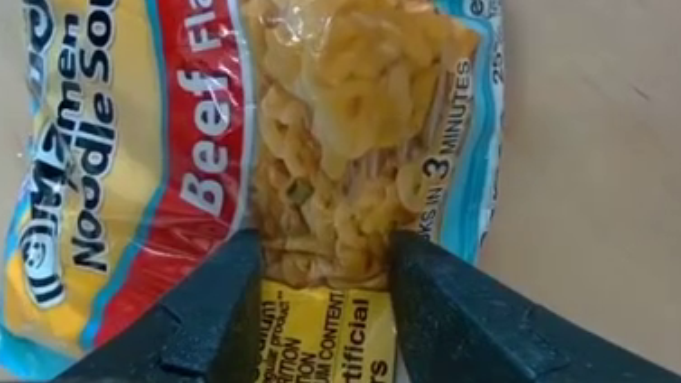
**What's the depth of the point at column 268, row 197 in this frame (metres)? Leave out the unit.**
0.098

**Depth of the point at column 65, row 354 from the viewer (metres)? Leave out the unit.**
0.109

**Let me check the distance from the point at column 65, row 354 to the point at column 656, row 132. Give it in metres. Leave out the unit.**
0.112

